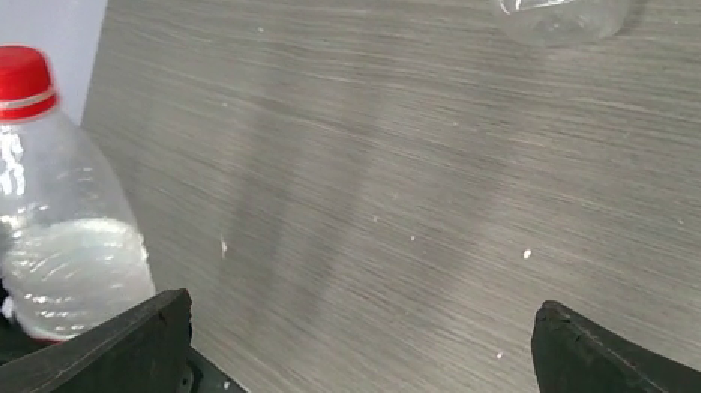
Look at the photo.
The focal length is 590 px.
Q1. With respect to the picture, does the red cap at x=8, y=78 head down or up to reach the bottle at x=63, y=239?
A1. Down

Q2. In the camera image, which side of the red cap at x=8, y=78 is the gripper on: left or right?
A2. Right

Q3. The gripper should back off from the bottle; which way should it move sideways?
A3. Right

